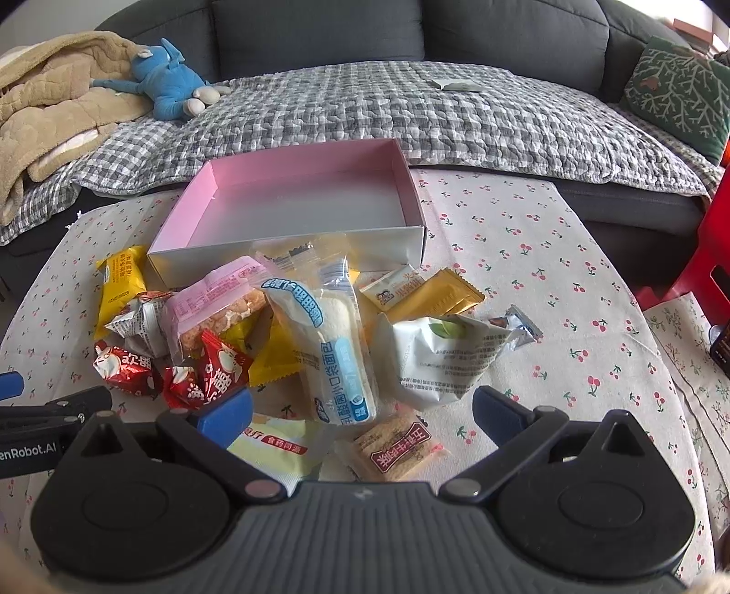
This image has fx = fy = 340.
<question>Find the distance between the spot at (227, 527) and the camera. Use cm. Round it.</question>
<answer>~4 cm</answer>
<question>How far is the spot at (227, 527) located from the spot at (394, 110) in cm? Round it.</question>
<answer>~49 cm</answer>
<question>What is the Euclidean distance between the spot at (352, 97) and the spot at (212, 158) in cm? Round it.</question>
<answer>~23 cm</answer>
